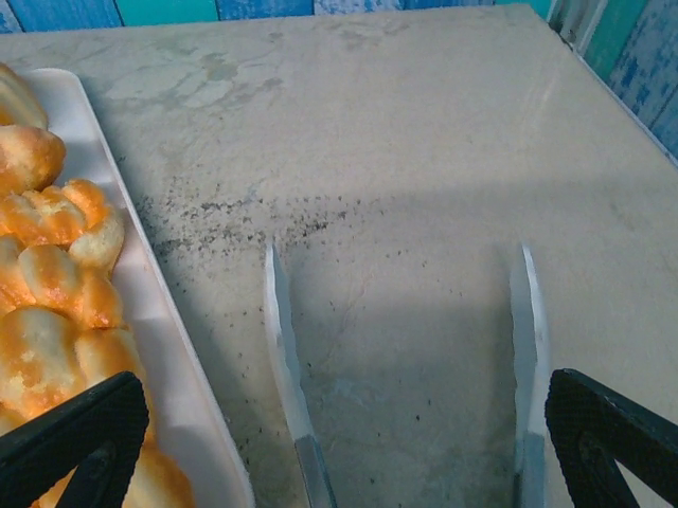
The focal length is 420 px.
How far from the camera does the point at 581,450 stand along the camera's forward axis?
8.3 centimetres

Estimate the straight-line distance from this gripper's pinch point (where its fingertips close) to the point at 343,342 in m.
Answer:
0.101

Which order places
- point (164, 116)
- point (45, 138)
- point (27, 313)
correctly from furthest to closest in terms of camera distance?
point (164, 116) > point (45, 138) > point (27, 313)

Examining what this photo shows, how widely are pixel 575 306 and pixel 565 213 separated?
0.214 feet

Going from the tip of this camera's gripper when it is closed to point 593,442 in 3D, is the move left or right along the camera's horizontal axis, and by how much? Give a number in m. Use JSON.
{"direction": "right", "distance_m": 0.047}

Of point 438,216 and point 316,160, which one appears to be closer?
point 438,216

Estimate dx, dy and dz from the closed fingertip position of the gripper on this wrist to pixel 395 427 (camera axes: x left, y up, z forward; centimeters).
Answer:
(-2.2, -4.1, 7.7)

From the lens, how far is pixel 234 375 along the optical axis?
0.612 ft

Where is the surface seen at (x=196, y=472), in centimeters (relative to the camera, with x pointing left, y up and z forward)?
(5.5, -8.5, 15.9)

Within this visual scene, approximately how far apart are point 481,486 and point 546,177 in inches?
7.51

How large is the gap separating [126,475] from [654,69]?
1.518 ft

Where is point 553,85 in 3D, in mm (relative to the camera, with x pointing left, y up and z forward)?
(-172, 134, 330)

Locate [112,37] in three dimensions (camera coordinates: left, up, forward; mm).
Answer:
(211, 199, 382)

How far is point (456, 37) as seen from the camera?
0.378 meters

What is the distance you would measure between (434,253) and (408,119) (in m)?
0.123

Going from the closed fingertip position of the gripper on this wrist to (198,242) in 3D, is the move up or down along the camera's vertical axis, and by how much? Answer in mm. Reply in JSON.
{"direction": "up", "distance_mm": 37}

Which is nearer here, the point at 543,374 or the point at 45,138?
the point at 543,374

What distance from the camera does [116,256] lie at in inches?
8.46

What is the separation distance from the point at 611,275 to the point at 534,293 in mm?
47

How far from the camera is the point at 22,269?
18.6 cm

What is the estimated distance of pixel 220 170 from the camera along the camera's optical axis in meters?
0.270

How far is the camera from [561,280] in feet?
0.710

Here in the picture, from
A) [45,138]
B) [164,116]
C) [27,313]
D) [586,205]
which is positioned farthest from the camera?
[164,116]

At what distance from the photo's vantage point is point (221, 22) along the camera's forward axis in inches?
15.67

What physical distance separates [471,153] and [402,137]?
49mm

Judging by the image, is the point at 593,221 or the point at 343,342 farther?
the point at 593,221

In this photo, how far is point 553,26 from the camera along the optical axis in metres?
0.432
